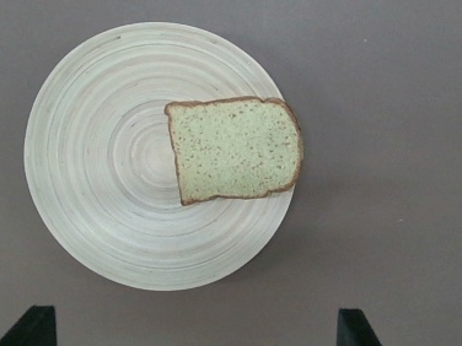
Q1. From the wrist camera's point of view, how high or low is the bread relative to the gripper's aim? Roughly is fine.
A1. 1 in up

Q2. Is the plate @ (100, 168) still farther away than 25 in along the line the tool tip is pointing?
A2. No

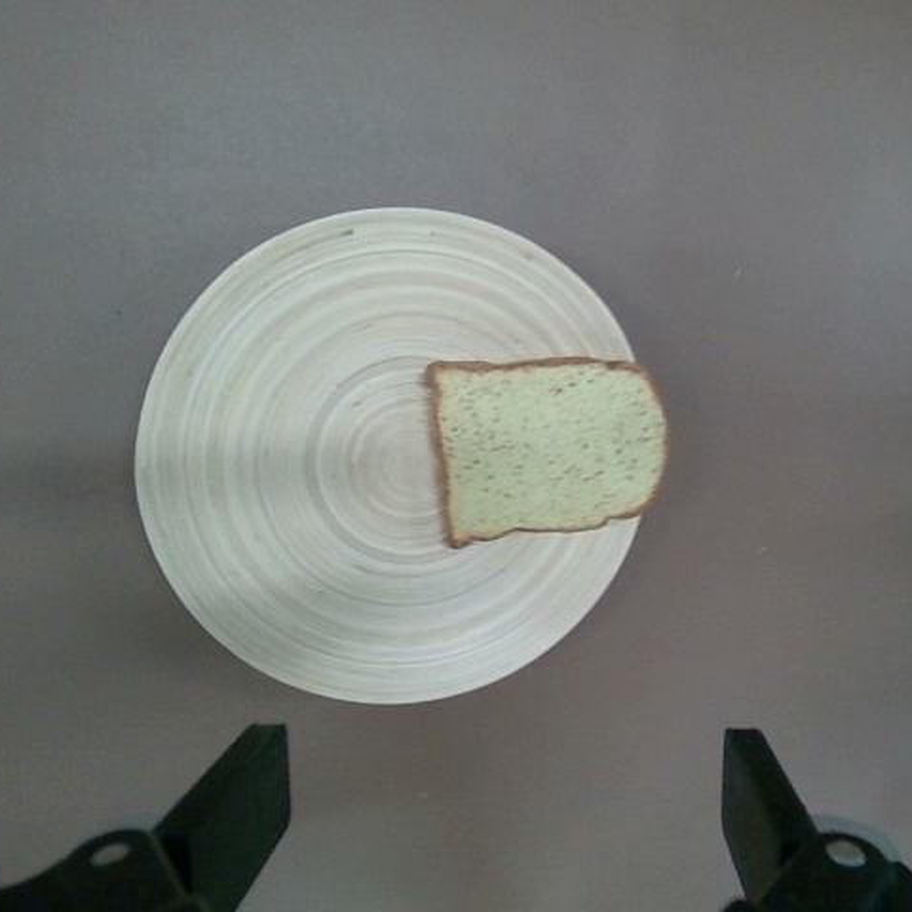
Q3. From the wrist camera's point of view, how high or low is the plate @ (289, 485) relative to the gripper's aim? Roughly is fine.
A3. 1 in up

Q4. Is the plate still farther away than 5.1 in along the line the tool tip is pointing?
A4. Yes

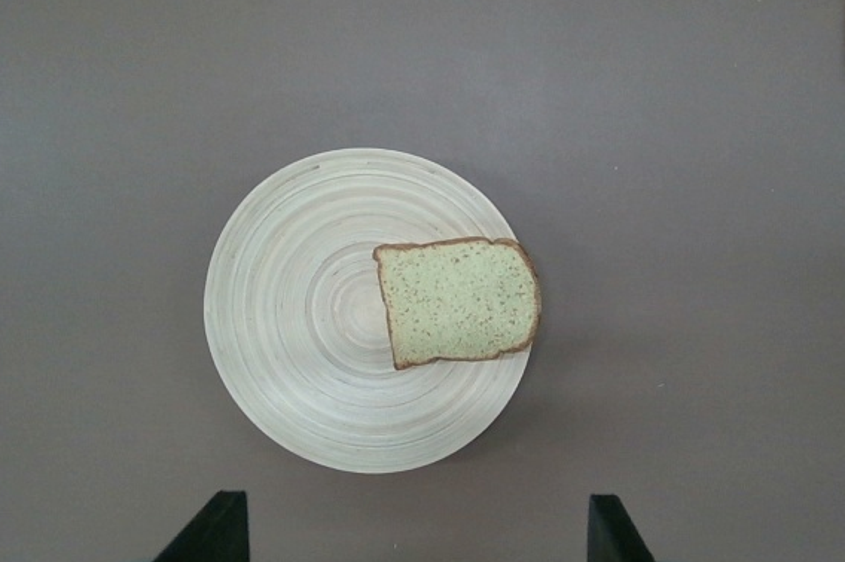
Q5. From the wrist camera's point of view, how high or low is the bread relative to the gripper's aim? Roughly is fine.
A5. 1 in up

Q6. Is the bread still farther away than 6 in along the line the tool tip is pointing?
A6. Yes

